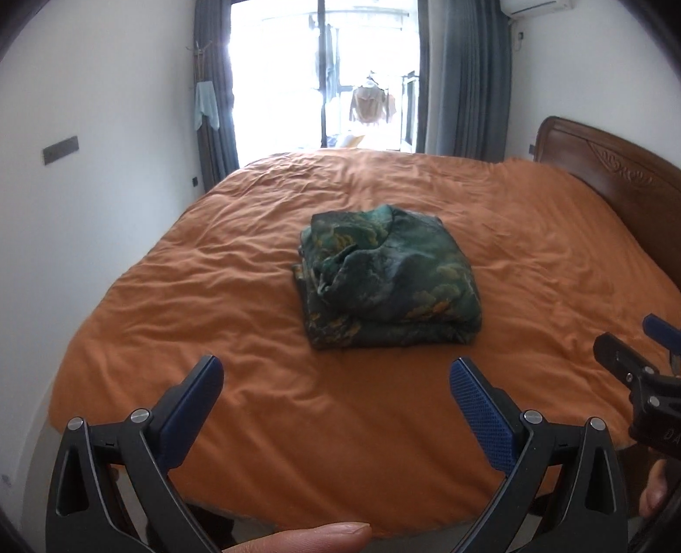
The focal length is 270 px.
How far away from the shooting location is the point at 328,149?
1512 mm

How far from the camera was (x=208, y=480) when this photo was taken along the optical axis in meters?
0.21

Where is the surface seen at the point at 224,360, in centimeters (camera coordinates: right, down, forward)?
(-16.3, 11.8, 34.1)

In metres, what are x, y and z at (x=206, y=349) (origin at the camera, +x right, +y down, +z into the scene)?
(-0.199, 0.109, 0.355)

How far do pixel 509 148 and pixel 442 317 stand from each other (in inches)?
104.52

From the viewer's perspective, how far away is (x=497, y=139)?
6.811ft

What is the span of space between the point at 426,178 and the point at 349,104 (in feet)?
6.38

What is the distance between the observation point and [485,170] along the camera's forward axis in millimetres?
1371

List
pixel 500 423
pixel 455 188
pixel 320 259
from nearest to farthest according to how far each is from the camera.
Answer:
pixel 500 423 < pixel 320 259 < pixel 455 188

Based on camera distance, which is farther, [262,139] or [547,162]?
[262,139]

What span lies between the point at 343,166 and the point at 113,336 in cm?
112.3

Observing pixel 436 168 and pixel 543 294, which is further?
pixel 436 168

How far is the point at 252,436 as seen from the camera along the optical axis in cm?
25.7

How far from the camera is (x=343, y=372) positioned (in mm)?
341

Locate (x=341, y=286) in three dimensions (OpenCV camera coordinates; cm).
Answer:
(0.2, 1.3, 34.3)

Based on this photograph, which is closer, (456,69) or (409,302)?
(409,302)

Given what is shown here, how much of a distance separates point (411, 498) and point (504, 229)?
0.80 m

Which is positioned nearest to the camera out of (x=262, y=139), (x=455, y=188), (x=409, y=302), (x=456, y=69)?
(x=409, y=302)

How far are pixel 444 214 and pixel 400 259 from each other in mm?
498

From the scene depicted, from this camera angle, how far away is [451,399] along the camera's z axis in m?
0.30

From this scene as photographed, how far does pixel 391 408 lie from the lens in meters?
0.30

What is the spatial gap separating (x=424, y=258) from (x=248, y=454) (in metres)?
0.35

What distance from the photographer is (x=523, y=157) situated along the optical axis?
1.85m
